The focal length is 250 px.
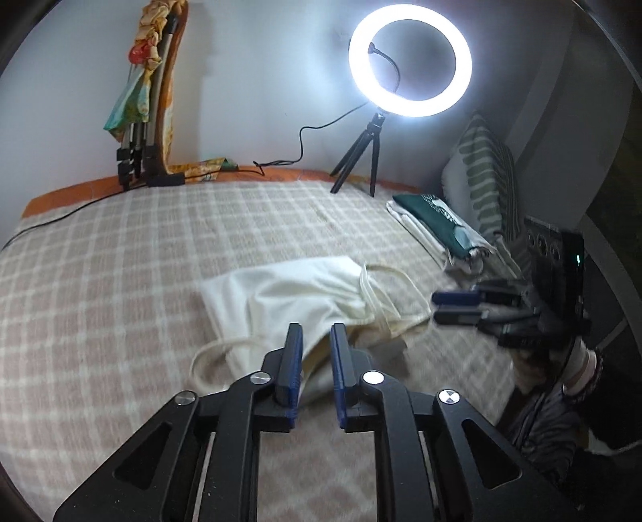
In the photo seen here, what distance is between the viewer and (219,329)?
0.675 feet

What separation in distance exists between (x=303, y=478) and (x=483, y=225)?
0.91 m

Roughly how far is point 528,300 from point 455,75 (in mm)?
449

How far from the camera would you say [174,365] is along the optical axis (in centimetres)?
17.4

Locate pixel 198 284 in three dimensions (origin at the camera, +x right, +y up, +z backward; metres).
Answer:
(-0.125, -0.019, -0.242)

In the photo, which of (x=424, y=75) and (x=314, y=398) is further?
(x=424, y=75)

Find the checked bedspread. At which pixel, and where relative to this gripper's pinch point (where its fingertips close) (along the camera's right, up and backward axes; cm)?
[120,281], offset (-20.9, 1.8, -7.4)

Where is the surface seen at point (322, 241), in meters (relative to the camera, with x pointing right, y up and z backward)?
(0.009, 0.036, -0.367)

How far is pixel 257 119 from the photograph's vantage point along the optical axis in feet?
1.35

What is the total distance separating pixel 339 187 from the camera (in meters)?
0.51

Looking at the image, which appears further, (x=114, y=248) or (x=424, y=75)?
(x=424, y=75)

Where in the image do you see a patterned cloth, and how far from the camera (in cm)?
[136, 100], 21.7 cm

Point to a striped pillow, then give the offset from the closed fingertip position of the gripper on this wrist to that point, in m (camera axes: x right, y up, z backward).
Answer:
(486, 177), offset (0.607, 0.353, -0.562)

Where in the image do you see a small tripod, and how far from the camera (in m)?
[377,123], 0.444 m

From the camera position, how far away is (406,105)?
1.306 ft

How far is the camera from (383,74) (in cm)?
36.0

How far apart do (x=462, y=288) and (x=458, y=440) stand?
1.463ft

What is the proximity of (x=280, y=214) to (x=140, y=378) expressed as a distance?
0.997 ft

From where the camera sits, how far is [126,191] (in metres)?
0.30

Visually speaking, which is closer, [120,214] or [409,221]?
[120,214]

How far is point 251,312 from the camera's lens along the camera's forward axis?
0.719 ft
